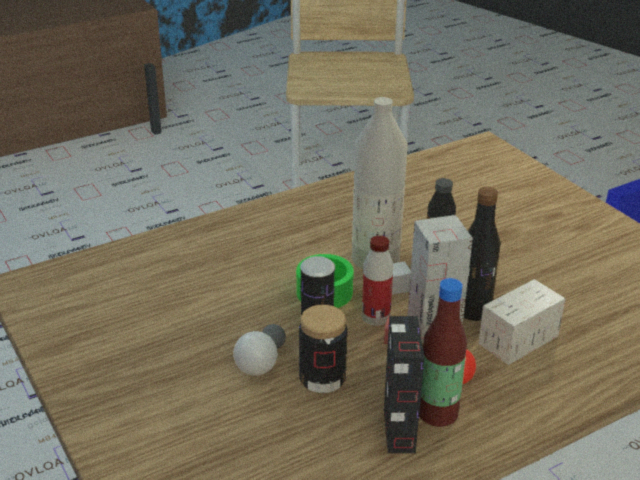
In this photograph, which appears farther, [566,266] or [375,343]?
[566,266]

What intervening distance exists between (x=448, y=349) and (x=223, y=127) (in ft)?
9.375

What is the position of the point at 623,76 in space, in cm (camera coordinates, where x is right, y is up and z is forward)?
(145.7, 78.5, 446.1)

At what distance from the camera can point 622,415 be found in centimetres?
138.8

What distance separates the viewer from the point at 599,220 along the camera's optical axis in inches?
70.94

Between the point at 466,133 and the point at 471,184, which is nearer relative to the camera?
the point at 471,184

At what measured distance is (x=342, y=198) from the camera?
6.118 ft

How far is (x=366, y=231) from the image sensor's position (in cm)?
161.4

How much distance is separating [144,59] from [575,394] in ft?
9.460

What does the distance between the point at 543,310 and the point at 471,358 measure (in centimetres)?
14.6

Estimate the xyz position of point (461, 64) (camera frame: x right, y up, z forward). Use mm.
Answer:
(696, 863, 4570)

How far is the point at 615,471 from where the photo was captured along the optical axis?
2.375 m

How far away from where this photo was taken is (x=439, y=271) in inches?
55.79

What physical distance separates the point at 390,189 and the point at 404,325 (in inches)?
14.72

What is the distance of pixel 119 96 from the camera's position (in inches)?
153.06

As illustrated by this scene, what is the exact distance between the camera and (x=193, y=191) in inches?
139.04

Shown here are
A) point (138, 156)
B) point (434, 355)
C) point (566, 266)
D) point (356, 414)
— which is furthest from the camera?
point (138, 156)
